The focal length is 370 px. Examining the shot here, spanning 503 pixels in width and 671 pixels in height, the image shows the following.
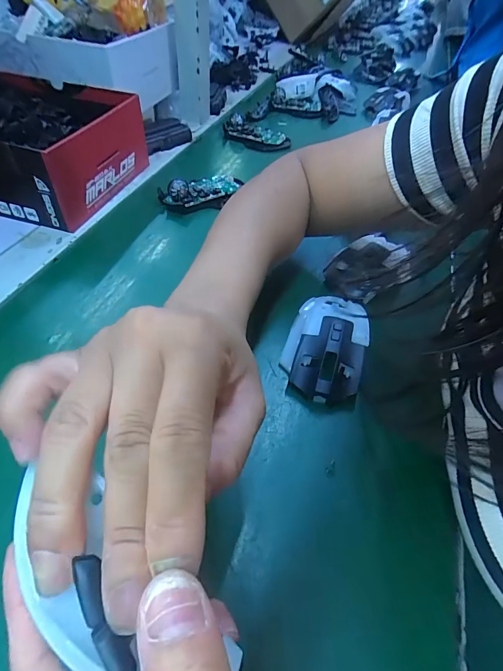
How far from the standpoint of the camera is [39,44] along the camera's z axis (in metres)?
0.47

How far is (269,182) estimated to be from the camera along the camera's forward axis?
1.010 ft

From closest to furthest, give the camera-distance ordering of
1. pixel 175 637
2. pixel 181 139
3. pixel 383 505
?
pixel 175 637 → pixel 383 505 → pixel 181 139

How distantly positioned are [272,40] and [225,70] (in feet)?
1.15

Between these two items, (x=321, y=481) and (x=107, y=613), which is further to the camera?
(x=321, y=481)

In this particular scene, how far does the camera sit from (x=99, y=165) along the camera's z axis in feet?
1.42

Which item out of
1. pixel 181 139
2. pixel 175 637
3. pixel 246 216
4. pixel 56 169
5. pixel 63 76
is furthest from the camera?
pixel 181 139

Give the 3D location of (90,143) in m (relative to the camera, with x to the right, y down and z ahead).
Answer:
(-0.177, -0.211, 0.409)

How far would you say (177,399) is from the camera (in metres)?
0.11

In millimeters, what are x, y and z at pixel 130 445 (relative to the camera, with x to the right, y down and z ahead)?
(-38, 34, 115)

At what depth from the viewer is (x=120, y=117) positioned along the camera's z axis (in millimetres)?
439

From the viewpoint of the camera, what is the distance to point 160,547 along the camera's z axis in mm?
102

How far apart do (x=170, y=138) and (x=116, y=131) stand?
145mm

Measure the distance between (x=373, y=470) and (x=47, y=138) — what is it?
0.54 meters

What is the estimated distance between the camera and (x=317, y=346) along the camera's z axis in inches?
11.52

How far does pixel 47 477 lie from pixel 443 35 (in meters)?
1.43

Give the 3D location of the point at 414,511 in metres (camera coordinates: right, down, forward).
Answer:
(0.113, 0.121, 0.256)

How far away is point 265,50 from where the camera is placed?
0.91 metres

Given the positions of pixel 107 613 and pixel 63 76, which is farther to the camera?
pixel 63 76

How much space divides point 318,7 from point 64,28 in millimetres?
860

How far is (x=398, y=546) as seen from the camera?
0.25 metres

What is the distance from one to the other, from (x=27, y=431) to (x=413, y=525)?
9.61 inches

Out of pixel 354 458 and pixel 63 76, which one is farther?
pixel 63 76
